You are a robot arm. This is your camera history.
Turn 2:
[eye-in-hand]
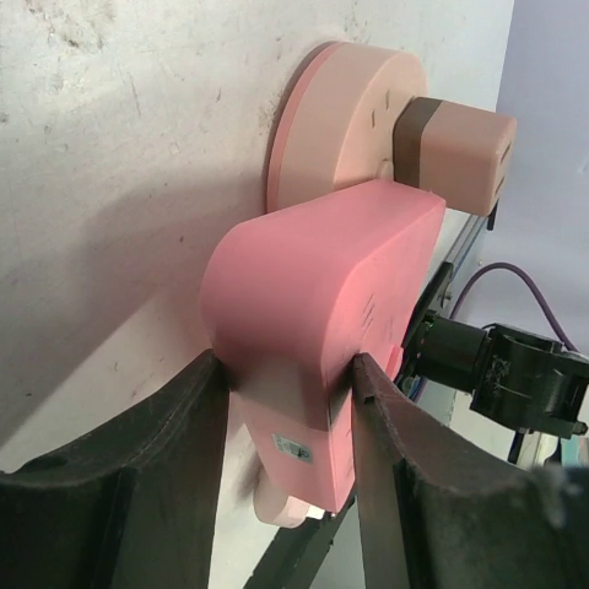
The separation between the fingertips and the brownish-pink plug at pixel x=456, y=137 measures 122mm.
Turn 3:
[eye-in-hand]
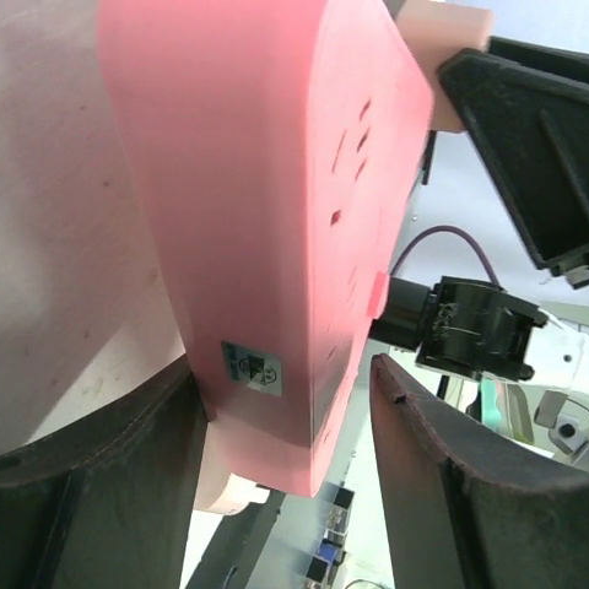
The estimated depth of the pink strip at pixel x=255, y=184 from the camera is 72mm.
